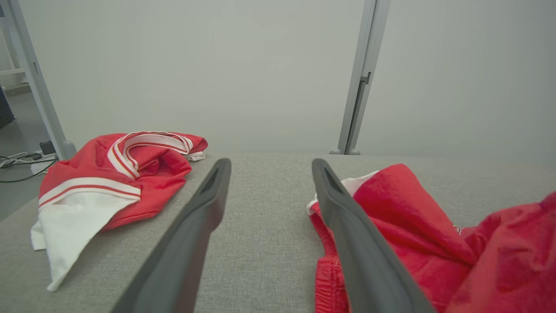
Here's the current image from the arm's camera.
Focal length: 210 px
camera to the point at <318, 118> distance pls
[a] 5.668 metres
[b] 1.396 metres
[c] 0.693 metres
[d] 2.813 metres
c
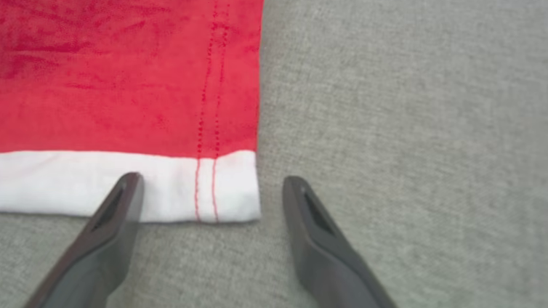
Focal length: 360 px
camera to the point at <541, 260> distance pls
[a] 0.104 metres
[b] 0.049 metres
a
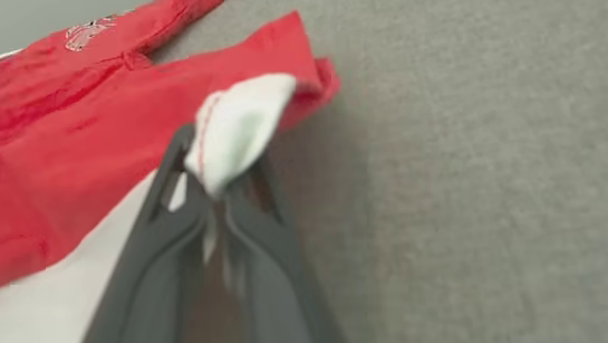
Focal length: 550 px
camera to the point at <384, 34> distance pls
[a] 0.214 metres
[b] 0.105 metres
a
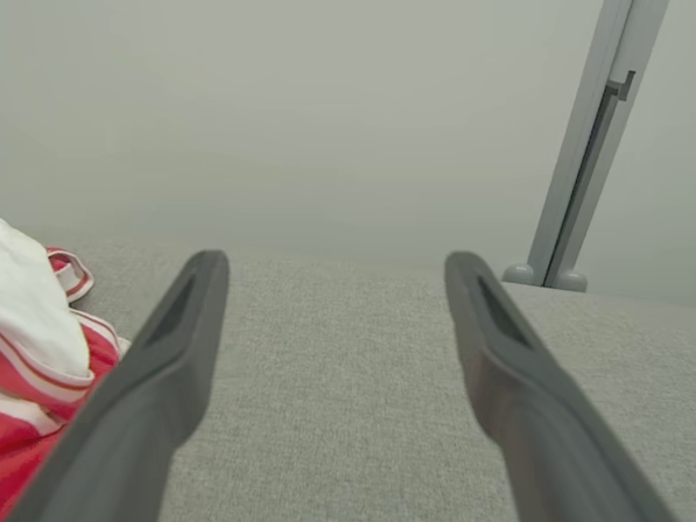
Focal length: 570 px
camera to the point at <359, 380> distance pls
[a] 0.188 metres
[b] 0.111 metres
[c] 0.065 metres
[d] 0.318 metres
d
